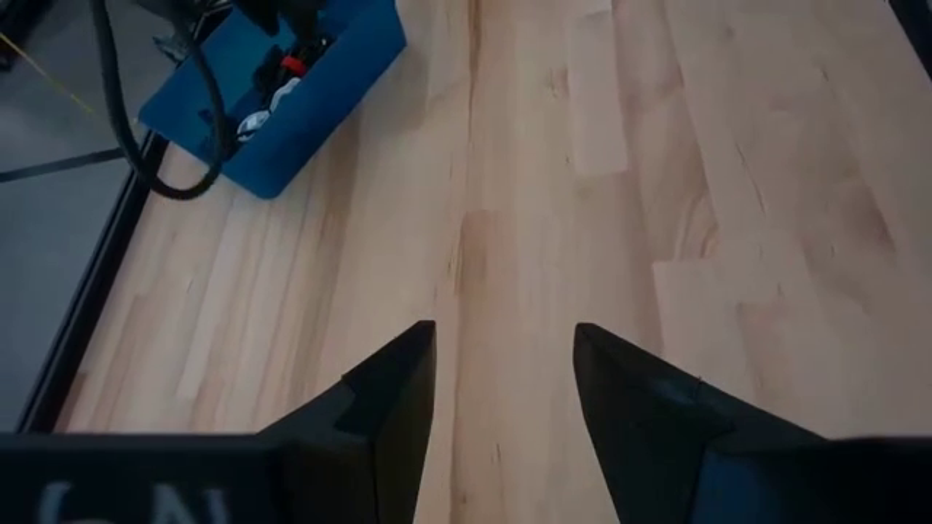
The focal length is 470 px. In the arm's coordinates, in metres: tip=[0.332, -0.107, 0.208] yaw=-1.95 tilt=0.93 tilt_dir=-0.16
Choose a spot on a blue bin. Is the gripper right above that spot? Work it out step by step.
Blue bin: pixel (270, 159)
Where the gripper would land: (585, 477)
Offset right in the picture ≈ -0.256 m
Offset up in the picture ≈ 0.281 m
Picture right, in the arm's axes = (cos(yaw), sin(yaw)) = (cos(-1.95), sin(-1.95)) = (-0.370, -0.929)
Picture up, in the arm's axes = (-sin(yaw), cos(yaw)) = (0.929, -0.370)
Move = offset right · picture right + offset up · picture up = -0.256 · (-0.370, -0.929) + 0.281 · (0.929, -0.370) = (0.356, 0.134) m
Goal = tip + move = (0.332, -0.107) + (0.356, 0.134) = (0.688, 0.027) m
Length of the move = √(0.356² + 0.134²) = 0.380 m
Lined up (within 0.02 m)? 0.380 ≥ 0.02, so no
